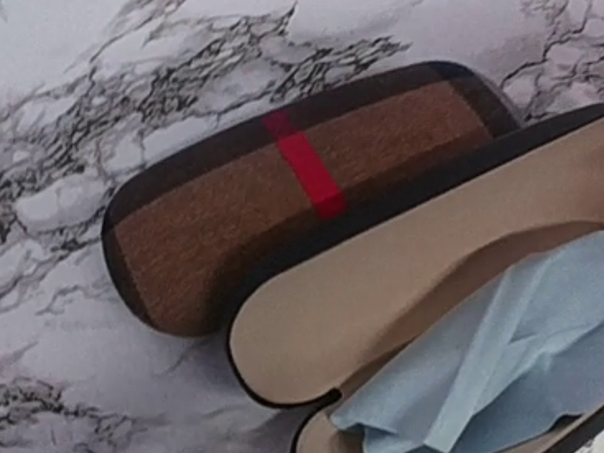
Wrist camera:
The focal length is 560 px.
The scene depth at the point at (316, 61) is 24.1 cm.
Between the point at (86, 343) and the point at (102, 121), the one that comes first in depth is the point at (86, 343).
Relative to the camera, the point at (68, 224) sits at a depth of 20.7 cm.
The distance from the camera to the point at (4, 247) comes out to 20.3 cm.
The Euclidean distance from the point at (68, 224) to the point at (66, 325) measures 4.0 cm.
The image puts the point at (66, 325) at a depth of 19.1 cm.
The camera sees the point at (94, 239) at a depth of 20.5 cm.
